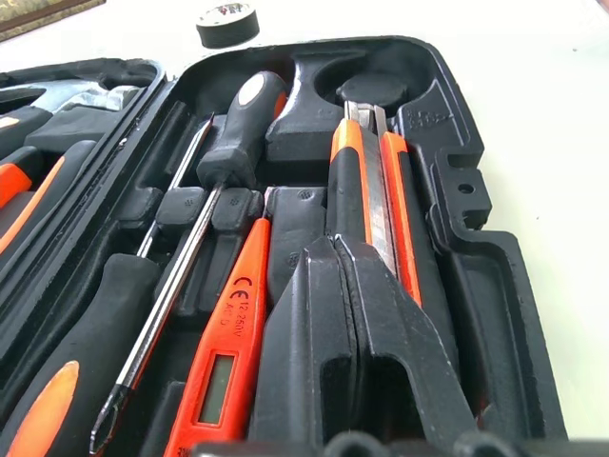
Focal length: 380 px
depth of the orange tester screwdriver at pixel [228, 342] - 0.100 m
the spot at pixel [578, 102] observed depth - 0.179 m
the orange tester screwdriver at pixel [228, 342] ↔ the spot at pixel [608, 336] distance - 0.106 m
